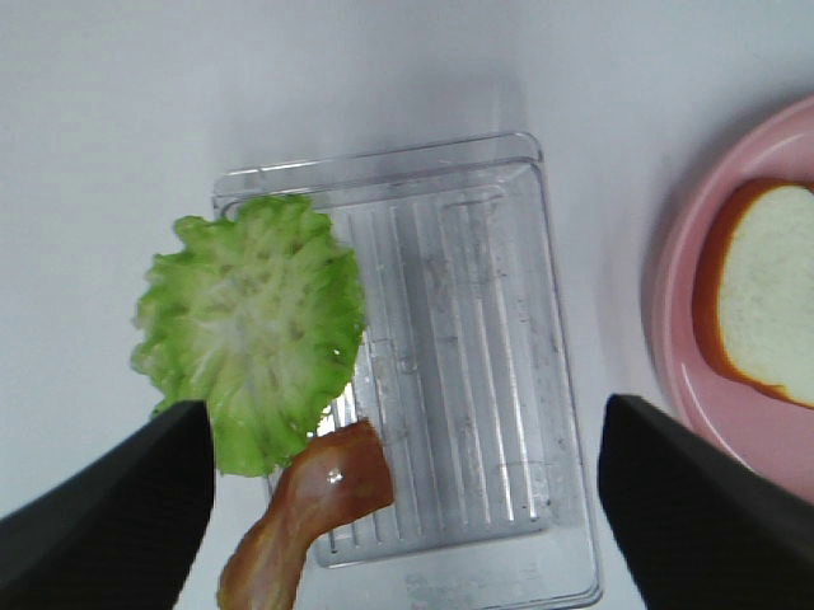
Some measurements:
lateral delta fingertips to the plate @ (765, 431)
(Unit: mm) No need to be exact.
Right: 178 millimetres
Give me the range from the camera to the plate @ (765, 431). (Unit: mm) No need to be exact.
309 millimetres
